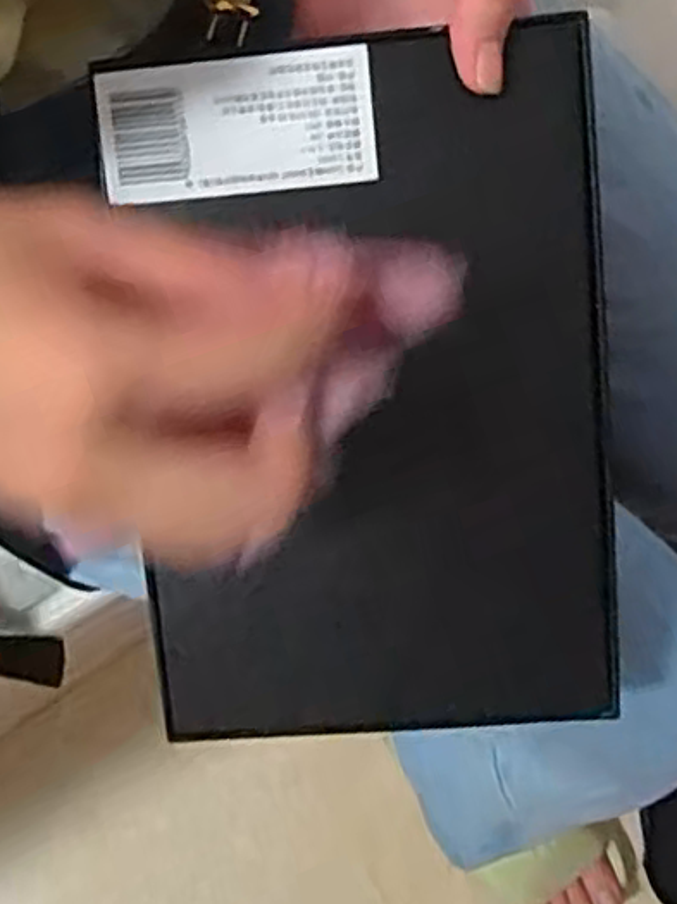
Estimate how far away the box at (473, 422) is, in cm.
32.3
